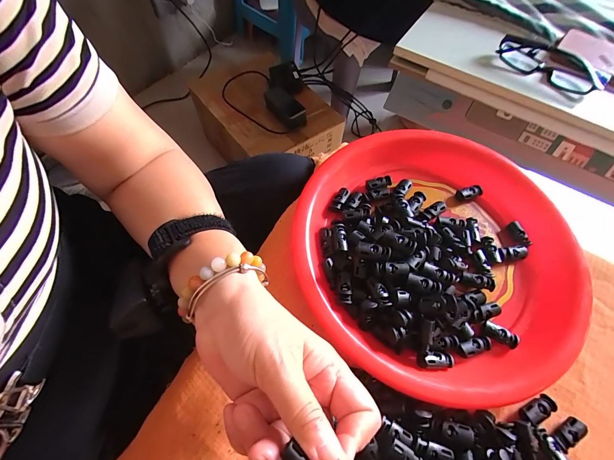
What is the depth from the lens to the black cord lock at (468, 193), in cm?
31.6
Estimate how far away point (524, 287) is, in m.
0.252
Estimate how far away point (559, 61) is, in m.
0.399
